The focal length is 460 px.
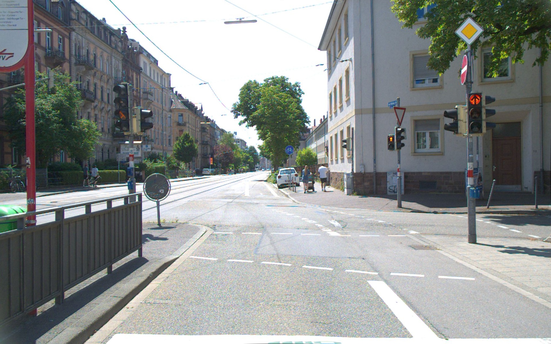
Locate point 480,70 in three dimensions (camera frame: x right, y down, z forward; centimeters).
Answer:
(913, -428, 2114)

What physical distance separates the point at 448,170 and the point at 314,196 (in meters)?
6.95

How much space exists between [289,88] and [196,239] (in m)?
54.3

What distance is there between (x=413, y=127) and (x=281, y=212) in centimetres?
958

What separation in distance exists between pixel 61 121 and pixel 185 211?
24.6 meters

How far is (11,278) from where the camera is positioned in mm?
3865

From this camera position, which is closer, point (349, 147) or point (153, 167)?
point (349, 147)

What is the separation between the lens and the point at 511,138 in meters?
21.3

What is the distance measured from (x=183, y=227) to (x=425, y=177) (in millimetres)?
14230

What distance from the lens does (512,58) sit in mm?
17487

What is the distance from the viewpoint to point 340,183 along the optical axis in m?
28.0

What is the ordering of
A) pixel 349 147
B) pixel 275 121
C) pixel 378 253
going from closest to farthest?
pixel 378 253, pixel 349 147, pixel 275 121

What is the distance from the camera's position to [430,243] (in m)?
9.86

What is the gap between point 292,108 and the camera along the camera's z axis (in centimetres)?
5349

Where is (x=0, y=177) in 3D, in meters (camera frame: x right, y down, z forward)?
(-18.13, 0.48, 30.01)

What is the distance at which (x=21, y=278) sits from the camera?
3962 mm

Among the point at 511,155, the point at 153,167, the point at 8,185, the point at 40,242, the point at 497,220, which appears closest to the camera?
the point at 40,242

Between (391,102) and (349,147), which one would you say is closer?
(391,102)

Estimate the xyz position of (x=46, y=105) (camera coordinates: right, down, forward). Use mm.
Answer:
(-17695, -4633, 35132)

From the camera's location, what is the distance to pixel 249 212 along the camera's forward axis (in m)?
15.8

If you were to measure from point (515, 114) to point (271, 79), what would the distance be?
4484 centimetres

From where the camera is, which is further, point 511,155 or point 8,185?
point 8,185

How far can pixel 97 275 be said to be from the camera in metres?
5.76
